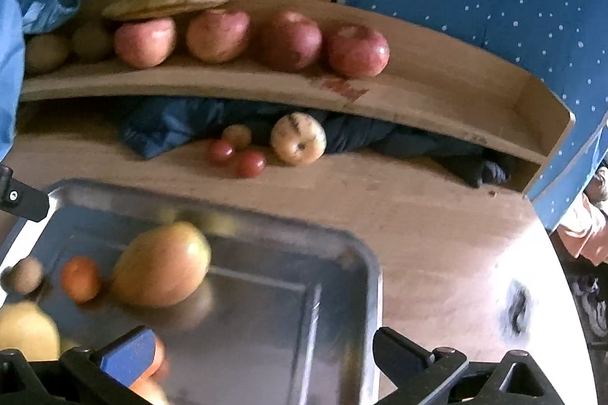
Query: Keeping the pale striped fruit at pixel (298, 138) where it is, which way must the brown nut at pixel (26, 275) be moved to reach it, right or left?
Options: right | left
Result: right
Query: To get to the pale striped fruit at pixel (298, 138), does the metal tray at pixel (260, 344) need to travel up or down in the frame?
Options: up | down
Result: up
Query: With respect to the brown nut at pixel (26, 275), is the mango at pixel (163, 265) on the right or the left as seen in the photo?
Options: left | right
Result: right
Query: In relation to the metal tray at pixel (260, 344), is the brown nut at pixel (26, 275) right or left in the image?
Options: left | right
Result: left
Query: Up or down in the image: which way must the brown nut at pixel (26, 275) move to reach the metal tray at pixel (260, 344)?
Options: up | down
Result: down
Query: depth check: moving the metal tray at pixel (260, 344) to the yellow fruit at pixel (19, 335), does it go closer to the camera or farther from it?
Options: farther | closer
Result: closer
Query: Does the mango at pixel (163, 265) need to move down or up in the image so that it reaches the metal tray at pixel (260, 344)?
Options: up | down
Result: down
